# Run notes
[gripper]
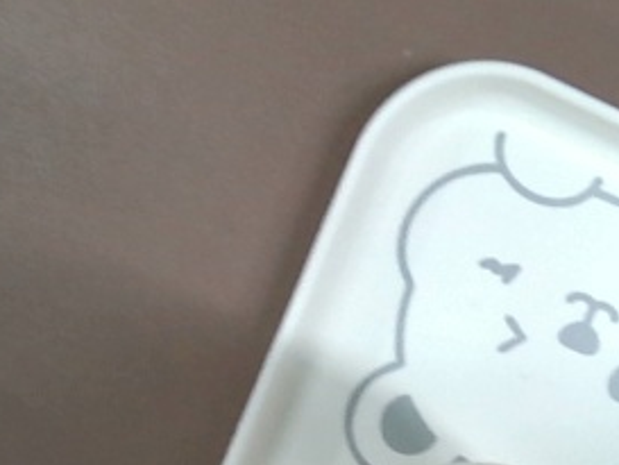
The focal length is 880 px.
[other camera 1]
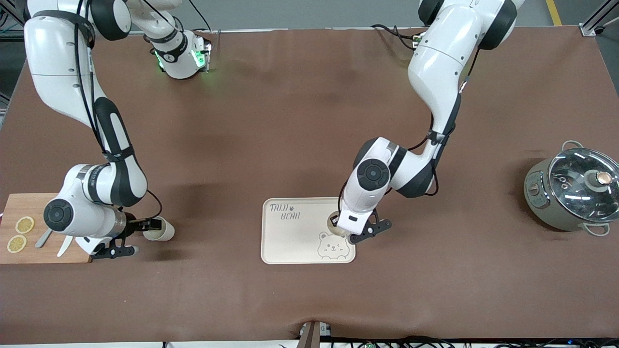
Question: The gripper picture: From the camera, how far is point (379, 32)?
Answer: 0.217 metres

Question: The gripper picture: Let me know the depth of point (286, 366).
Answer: 0.210 metres

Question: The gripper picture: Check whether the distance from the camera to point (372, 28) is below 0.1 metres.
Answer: nope

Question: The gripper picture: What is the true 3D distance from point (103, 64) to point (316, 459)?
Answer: 0.106 metres

